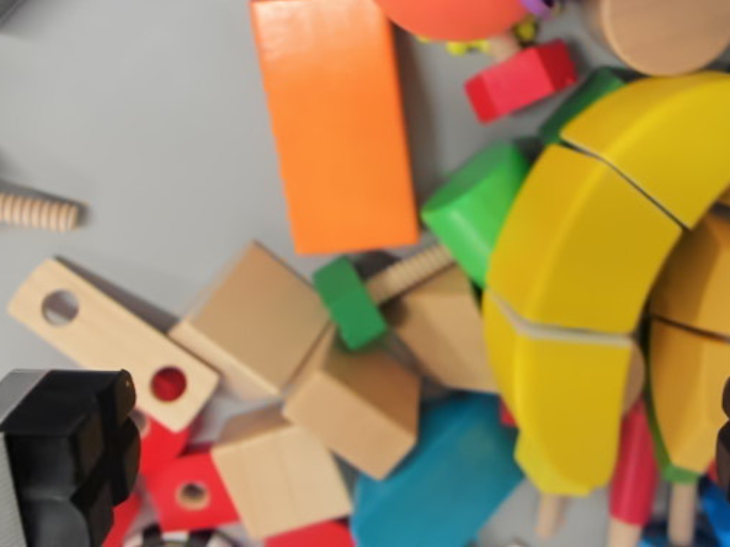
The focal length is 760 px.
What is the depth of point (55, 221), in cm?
27.6
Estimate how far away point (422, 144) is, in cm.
27.6
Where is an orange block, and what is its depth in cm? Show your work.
Position in the image: (335, 117)
Opposite edges: (272, 129), (403, 112)
Span in pixels = sqrt((403 - 272)**2 + (129 - 112)**2) = 132 px
True span ~ 4.4 cm
Depth = focal length * true span / span in pixels = 760 * 4.4 / 132 = 25.3 cm
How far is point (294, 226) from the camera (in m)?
0.26
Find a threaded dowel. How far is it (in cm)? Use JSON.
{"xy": [31, 208], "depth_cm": 27.3}
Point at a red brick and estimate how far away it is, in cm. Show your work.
Position in the image: (522, 83)
Opposite edges: (471, 103), (570, 57)
Span in pixels = sqrt((570 - 471)**2 + (103 - 57)**2) = 109 px
True span ~ 3.5 cm
Depth = focal length * true span / span in pixels = 760 * 3.5 / 109 = 24.4 cm
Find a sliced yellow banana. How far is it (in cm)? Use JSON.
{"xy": [596, 243], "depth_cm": 21.2}
